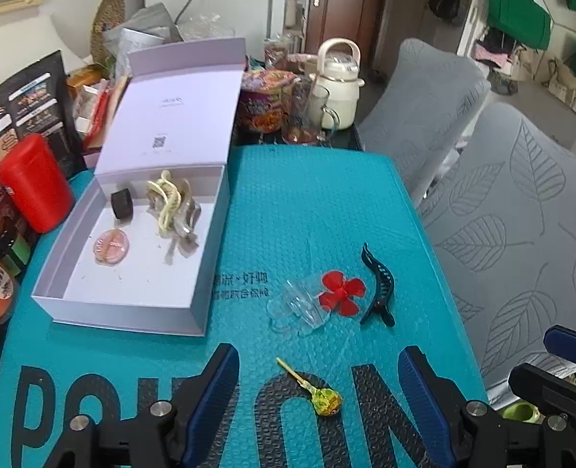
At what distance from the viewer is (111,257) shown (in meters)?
0.348

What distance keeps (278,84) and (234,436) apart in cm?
55.4

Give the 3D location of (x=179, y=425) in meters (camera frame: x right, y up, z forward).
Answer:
(-0.032, -0.051, 0.066)

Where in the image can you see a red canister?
[38, 182]

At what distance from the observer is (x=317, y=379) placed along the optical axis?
0.874ft

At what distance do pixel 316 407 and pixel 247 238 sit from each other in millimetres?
226

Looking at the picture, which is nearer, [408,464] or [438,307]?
[408,464]

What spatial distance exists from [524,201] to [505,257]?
9.4 centimetres

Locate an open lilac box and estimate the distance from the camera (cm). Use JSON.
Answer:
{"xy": [123, 319], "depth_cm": 27.3}

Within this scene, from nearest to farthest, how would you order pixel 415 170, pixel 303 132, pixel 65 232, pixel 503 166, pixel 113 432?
pixel 113 432, pixel 65 232, pixel 503 166, pixel 303 132, pixel 415 170

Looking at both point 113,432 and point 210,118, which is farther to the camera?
point 210,118

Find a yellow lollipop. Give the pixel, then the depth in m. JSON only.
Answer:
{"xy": [327, 401], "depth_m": 0.232}

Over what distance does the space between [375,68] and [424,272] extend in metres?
3.787

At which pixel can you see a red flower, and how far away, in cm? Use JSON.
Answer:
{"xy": [341, 292], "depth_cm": 30.7}

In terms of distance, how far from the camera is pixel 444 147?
2.028 feet

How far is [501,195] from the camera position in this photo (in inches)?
15.07

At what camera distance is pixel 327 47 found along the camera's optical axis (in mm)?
486

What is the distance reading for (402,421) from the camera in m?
0.232

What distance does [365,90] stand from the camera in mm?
2785

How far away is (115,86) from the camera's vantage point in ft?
1.518

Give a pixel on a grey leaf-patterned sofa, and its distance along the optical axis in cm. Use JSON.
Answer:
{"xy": [536, 243], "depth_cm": 31.9}

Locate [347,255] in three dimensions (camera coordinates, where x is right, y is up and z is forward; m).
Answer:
(0.075, -0.027, 0.372)

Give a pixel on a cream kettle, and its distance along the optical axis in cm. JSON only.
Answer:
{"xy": [337, 83], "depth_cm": 52.3}
